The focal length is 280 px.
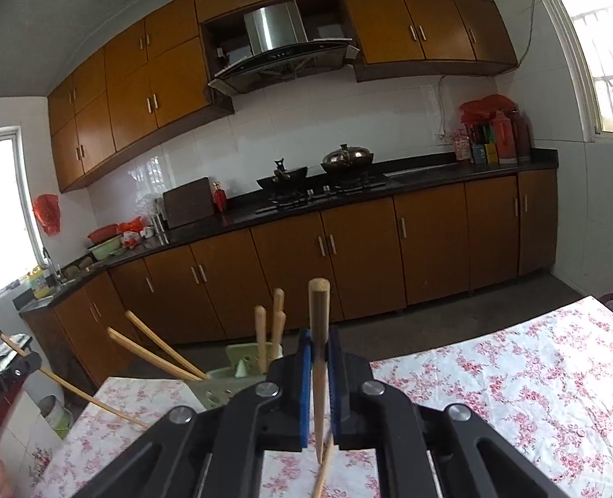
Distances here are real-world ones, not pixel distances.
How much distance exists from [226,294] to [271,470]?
137.0 cm

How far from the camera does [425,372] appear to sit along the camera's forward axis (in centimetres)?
39.7

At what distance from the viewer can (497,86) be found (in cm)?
153.1

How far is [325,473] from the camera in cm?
27.2

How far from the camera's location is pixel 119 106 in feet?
4.765

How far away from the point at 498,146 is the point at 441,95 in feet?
1.858

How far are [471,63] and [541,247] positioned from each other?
128.9cm

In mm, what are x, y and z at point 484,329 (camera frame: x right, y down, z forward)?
(944, 419, 1223)

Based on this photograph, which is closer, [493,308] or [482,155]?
[493,308]

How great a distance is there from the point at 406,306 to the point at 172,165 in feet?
6.509

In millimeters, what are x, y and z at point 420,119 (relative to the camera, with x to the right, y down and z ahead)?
(793, -936, 1721)

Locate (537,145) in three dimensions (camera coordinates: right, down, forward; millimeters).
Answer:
(1553, -746, 1319)

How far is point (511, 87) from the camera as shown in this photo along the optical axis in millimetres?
1372

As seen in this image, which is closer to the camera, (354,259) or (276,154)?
(354,259)

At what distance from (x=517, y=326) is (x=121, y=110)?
2301 mm

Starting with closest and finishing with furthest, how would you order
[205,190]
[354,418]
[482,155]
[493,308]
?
[354,418]
[493,308]
[482,155]
[205,190]

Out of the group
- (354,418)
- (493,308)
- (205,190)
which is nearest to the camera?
(354,418)

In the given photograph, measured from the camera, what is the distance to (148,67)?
136.2 centimetres

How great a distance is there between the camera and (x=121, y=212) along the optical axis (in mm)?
2103

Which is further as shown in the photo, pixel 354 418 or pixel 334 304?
pixel 334 304

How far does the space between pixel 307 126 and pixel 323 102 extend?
0.209 m

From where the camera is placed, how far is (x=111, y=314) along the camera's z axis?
5.104 ft

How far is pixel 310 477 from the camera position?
0.270 meters
